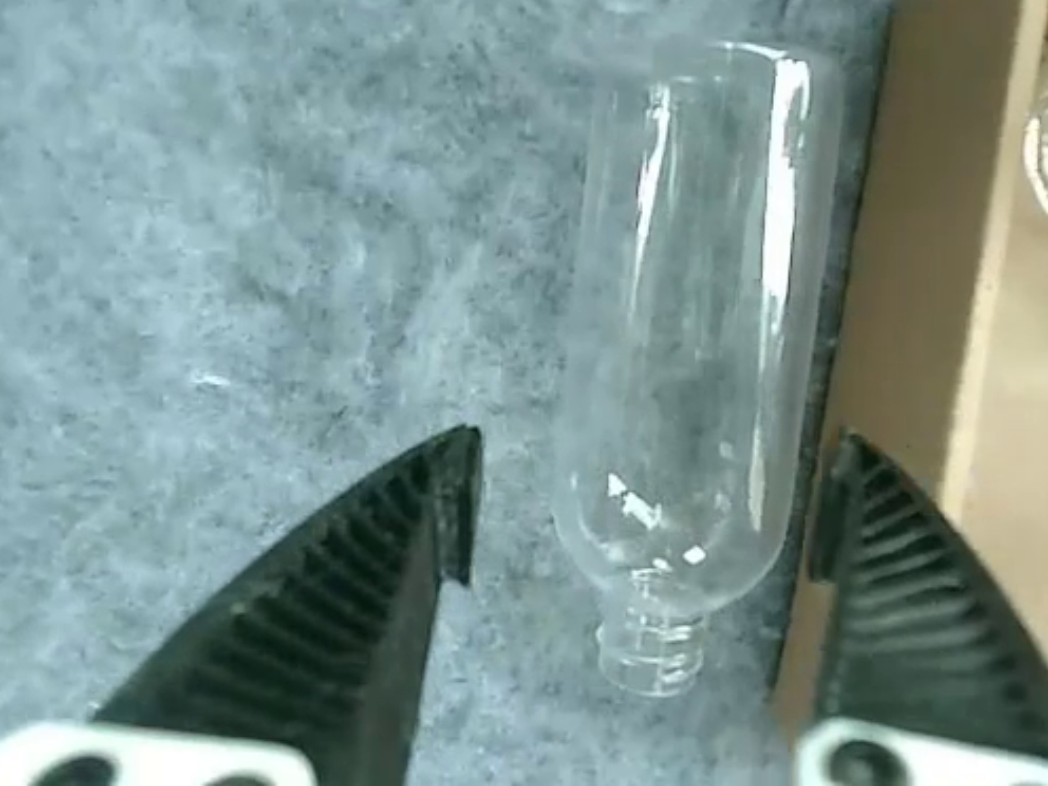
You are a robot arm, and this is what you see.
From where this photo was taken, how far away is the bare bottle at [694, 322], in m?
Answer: 0.188
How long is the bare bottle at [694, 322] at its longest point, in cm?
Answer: 13.0
